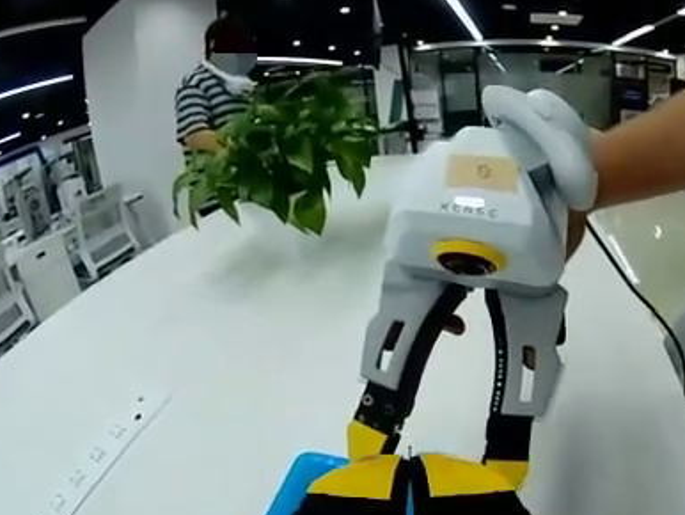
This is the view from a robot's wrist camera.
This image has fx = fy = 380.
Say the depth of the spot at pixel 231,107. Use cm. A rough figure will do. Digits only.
142

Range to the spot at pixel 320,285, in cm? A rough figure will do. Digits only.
62

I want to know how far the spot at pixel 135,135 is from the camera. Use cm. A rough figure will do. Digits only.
272

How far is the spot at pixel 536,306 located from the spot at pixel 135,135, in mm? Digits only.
3340

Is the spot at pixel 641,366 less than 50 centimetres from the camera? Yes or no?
Yes

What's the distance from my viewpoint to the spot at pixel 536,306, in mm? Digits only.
158

